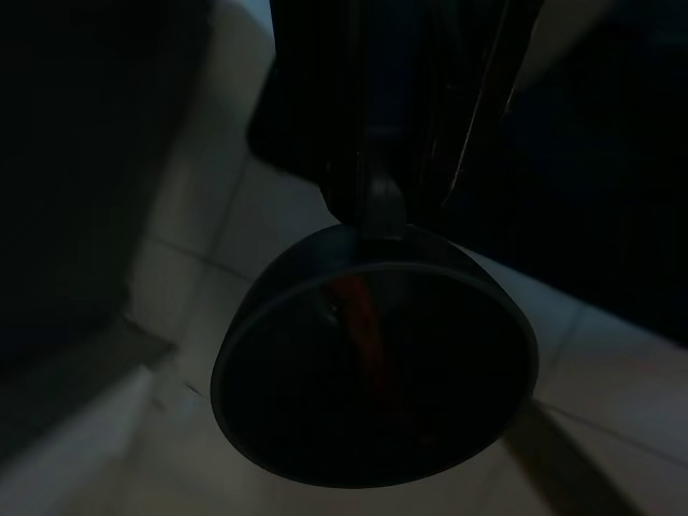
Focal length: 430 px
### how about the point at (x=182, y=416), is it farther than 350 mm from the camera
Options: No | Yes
Yes

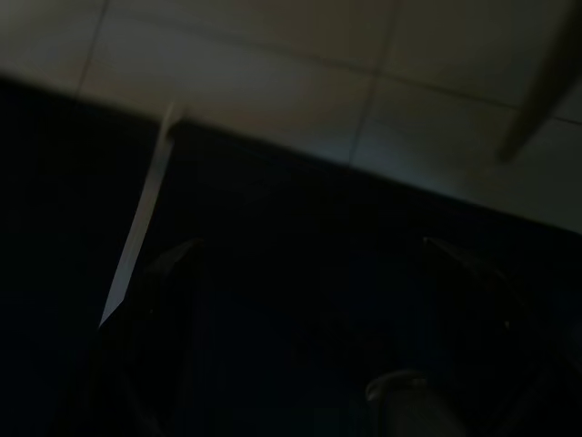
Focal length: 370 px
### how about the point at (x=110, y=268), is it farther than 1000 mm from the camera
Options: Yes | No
No

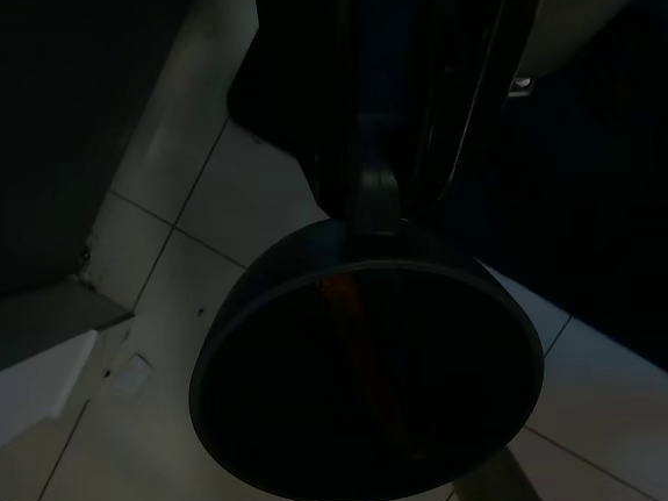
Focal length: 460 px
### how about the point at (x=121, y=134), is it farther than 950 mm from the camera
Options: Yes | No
No

